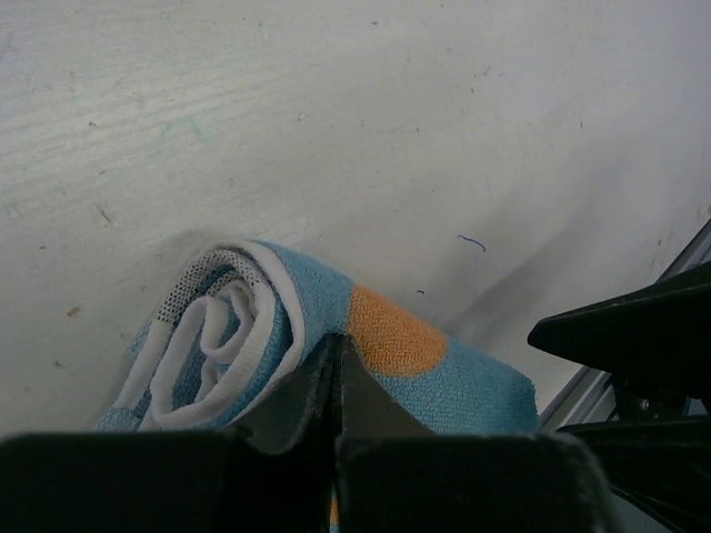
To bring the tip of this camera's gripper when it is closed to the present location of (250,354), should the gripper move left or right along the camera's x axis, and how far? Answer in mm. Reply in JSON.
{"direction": "left", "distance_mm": 22}

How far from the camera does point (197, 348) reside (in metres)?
0.138

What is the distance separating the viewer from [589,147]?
0.977 ft

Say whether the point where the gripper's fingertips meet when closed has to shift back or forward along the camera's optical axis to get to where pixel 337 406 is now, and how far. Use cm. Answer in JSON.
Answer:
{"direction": "back", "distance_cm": 6.0}

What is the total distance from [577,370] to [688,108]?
0.933ft

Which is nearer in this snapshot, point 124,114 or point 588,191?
point 124,114

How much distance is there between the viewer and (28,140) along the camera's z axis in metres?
0.117

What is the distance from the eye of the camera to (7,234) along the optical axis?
0.116 metres

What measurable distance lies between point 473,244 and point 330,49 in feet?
0.393

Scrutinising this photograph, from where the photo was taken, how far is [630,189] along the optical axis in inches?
13.41

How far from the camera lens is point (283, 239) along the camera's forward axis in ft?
0.543

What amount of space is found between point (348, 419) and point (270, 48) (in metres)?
0.137

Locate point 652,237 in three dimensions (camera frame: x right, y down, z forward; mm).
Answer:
(252, -29, 372)

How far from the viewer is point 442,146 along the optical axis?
0.213 metres

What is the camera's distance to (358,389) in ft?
0.317

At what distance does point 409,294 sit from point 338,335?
0.234 ft

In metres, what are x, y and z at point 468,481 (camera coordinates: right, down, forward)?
(0.008, 0.015, 0.031)

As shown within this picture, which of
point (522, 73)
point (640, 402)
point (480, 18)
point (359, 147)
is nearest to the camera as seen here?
point (359, 147)

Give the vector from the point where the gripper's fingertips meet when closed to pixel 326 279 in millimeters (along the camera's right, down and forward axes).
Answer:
(-4, -21, -2)

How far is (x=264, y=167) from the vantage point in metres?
0.159

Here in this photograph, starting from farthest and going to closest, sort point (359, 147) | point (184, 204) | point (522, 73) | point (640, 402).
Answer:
point (640, 402)
point (522, 73)
point (359, 147)
point (184, 204)

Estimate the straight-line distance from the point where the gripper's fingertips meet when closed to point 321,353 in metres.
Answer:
0.025

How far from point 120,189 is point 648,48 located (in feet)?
1.309

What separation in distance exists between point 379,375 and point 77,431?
0.315 feet

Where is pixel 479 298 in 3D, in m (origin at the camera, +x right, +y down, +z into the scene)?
(0.064, 0.015, 0.238)

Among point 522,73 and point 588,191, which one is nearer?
point 522,73
